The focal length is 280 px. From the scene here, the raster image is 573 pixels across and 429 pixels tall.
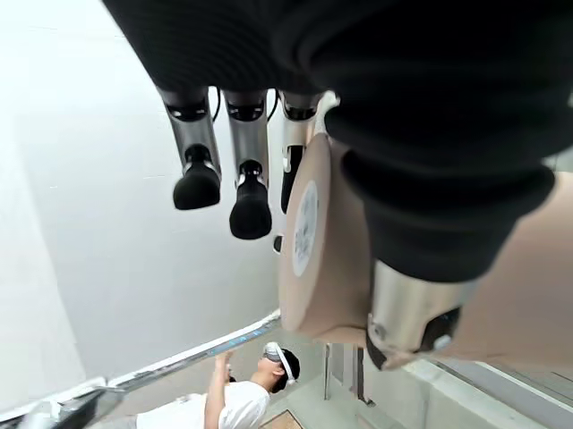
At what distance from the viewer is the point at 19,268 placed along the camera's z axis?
884mm

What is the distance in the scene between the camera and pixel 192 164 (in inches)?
5.30

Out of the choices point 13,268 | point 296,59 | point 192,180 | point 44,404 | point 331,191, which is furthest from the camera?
point 13,268

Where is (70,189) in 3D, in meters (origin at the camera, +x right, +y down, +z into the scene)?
(-0.801, -0.146, 1.014)

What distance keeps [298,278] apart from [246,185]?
0.189 ft

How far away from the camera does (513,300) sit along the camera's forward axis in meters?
0.097

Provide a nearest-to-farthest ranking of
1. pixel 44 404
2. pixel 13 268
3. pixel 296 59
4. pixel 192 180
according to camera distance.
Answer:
pixel 296 59 → pixel 192 180 → pixel 44 404 → pixel 13 268

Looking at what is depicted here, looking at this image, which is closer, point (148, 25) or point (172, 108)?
point (148, 25)

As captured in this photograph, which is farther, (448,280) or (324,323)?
(324,323)

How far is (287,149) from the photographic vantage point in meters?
0.152

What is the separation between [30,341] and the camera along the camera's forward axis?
2.921ft

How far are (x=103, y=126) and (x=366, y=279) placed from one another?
4.032 feet

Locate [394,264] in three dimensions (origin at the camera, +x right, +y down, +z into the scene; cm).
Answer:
(2.8, 0.9, 7.7)

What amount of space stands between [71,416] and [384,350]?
0.289 metres

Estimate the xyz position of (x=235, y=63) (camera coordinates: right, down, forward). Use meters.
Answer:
(-0.016, -0.048, 0.081)

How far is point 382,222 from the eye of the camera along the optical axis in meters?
0.070

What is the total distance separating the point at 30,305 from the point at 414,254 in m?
1.226

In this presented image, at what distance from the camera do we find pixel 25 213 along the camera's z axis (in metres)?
0.909

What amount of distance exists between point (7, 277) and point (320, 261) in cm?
117.8

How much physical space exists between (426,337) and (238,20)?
10.4 cm

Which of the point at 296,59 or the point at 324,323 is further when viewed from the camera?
the point at 324,323

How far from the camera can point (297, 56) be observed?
0.203 ft

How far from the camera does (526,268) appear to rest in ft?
0.311
